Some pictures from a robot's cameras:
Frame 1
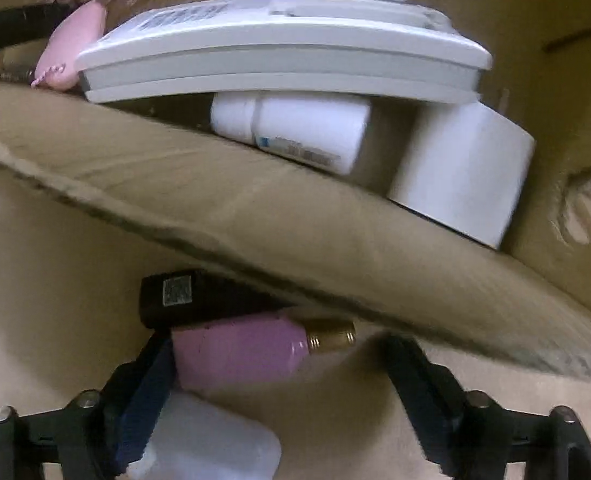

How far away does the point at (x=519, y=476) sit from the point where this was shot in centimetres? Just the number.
10
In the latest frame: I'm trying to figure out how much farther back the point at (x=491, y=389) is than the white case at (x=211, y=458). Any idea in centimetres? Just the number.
2
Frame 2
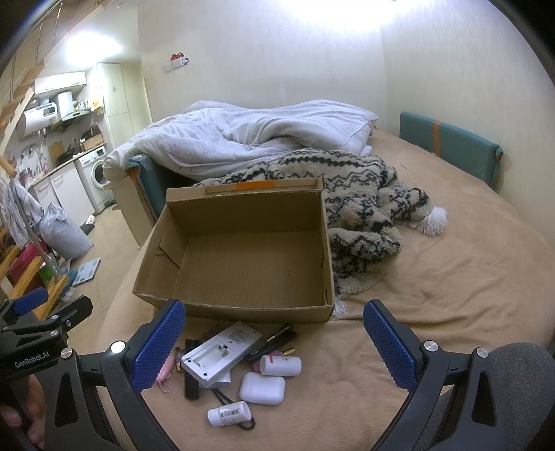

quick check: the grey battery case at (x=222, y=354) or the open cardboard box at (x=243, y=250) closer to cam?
grey battery case
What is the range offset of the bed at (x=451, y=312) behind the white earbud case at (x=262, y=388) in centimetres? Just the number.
3
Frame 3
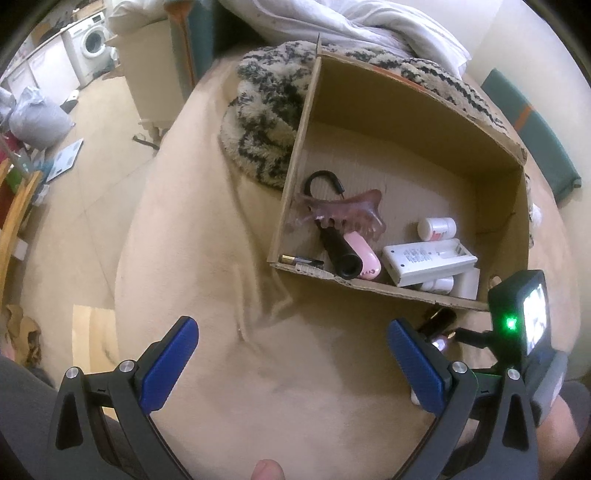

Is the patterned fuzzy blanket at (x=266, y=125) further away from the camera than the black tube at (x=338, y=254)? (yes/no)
Yes
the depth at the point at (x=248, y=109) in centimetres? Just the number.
21
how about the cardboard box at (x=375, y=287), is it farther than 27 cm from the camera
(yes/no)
No
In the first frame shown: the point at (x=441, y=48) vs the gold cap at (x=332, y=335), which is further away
gold cap at (x=332, y=335)
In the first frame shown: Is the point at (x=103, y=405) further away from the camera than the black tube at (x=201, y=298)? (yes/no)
No
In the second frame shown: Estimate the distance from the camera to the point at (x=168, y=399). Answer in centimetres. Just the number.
21
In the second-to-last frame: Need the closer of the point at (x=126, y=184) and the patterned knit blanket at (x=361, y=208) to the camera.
patterned knit blanket at (x=361, y=208)
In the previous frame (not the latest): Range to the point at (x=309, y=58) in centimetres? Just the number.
125
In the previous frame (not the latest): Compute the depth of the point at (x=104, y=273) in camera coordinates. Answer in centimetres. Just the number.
114
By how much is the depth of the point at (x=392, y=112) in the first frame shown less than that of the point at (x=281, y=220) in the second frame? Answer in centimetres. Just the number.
27
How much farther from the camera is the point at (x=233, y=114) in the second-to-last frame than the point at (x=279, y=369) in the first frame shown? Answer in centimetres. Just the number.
108
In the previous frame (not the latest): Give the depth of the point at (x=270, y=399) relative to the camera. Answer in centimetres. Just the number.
20
